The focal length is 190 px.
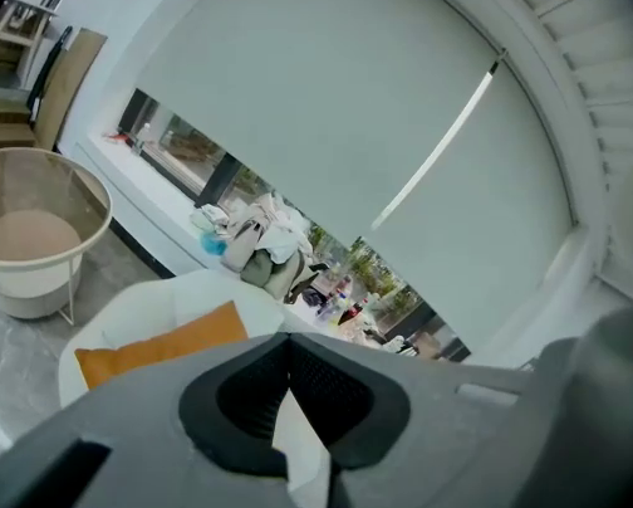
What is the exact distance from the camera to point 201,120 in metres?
0.759

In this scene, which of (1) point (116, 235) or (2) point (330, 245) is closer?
(1) point (116, 235)

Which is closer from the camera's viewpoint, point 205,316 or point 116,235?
point 205,316

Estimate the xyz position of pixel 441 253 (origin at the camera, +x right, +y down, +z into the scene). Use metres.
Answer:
(0.776, 0.005, 1.100)

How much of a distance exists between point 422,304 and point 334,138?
1305 mm

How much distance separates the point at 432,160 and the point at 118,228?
1842mm

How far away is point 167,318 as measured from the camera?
497mm

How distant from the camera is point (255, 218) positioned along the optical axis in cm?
83.8

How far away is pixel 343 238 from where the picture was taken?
3.399 ft

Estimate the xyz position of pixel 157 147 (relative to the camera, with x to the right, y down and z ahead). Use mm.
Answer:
(-1162, -789, 986)

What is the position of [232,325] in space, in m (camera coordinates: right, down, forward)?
(-0.299, 0.266, 0.634)

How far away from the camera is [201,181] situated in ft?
3.518

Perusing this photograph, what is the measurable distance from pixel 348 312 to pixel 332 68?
4.527 feet

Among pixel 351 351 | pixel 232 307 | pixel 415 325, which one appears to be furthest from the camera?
pixel 415 325

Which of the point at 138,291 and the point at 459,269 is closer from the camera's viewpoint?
the point at 138,291

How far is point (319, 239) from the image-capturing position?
1471mm

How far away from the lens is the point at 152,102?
0.781m

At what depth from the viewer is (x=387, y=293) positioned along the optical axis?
1518 millimetres

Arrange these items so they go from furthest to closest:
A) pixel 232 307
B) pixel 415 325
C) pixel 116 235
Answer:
pixel 415 325, pixel 116 235, pixel 232 307

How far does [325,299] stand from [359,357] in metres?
1.201

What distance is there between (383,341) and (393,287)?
0.432 metres

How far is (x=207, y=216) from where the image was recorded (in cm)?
85.7

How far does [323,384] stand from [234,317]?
0.688 meters
